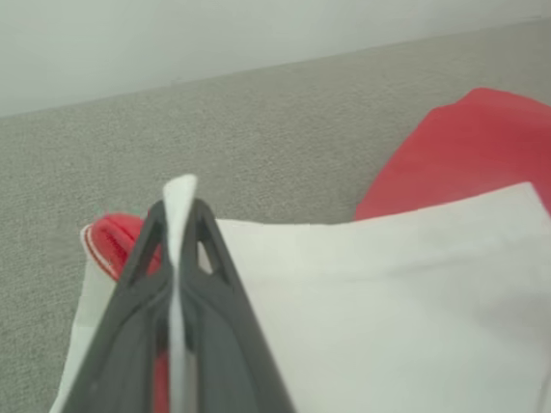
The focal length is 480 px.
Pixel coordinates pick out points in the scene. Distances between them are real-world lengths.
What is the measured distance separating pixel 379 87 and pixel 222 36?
0.774ft

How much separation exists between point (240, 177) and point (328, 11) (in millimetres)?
398

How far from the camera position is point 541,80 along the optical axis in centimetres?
40.1

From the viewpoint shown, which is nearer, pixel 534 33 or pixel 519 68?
pixel 519 68

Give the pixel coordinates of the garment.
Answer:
(402, 335)

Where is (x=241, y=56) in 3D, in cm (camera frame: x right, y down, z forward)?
(-4.0, -18.2, 56.7)

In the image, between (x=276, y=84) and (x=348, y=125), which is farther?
(x=276, y=84)

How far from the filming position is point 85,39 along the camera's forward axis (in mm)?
458

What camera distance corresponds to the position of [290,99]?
1.168 feet

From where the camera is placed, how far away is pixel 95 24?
1.493 ft

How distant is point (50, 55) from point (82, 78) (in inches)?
1.71

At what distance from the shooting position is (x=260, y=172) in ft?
0.91

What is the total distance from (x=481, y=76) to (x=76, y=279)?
0.34 m

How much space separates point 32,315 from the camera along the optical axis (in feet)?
0.62

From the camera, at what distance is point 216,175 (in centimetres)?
27.2

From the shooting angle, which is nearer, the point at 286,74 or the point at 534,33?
the point at 286,74

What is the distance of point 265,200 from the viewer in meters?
0.26

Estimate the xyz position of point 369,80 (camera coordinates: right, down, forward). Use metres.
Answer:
(0.072, -0.100, 0.389)
